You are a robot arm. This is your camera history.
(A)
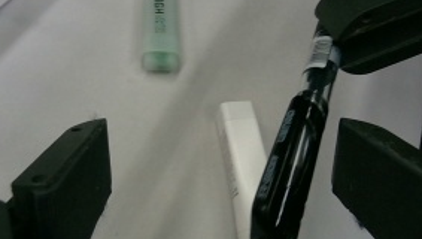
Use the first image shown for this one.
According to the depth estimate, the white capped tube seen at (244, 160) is 0.168 meters from the camera.
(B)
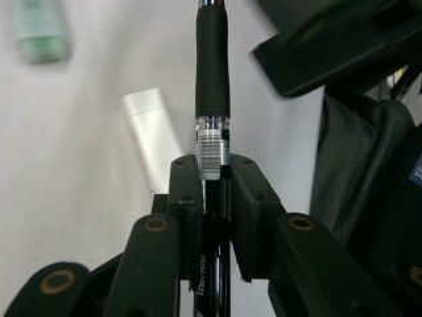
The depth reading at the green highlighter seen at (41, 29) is 0.135 meters.
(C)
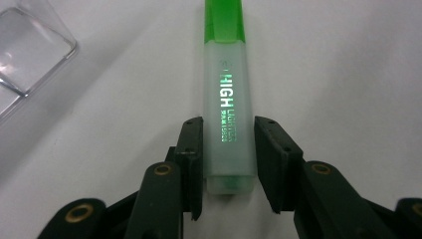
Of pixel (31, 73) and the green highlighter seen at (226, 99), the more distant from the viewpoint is pixel (31, 73).
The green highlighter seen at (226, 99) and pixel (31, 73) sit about 0.117 meters from each other.
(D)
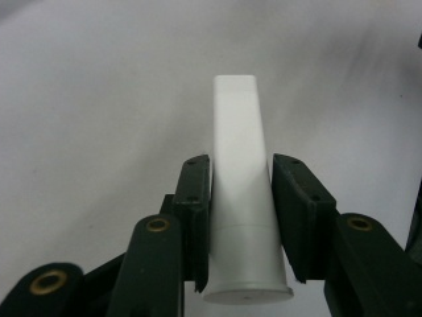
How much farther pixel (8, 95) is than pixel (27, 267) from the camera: 0.031 meters.
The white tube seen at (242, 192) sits 0.079 meters from the camera.
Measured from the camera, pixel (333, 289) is 0.064 meters away.
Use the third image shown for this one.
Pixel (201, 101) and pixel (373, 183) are 0.101 meters apart.
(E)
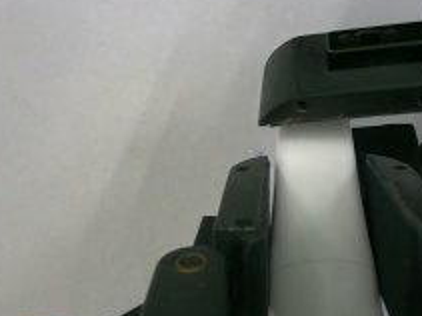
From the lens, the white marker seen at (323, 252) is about 0.072 meters away.
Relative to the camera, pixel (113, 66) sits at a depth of 0.179 meters.
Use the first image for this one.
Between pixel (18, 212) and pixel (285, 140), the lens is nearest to pixel (18, 212).
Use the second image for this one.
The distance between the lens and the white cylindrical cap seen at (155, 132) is 0.139 meters.
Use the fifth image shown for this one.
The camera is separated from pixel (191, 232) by 0.163 meters.
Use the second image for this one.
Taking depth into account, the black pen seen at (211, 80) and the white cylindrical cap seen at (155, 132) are 0.058 meters apart.
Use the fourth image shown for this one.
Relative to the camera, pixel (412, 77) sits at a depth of 0.227 meters.
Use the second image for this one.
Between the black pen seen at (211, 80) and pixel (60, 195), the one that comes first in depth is the black pen seen at (211, 80).
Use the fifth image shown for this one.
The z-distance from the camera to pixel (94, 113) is 0.173 meters.
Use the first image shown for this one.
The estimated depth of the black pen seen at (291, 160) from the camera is 0.100 meters.
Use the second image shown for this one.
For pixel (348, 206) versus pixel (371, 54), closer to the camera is pixel (371, 54).
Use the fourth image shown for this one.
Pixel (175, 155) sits 0.154 meters from the camera.
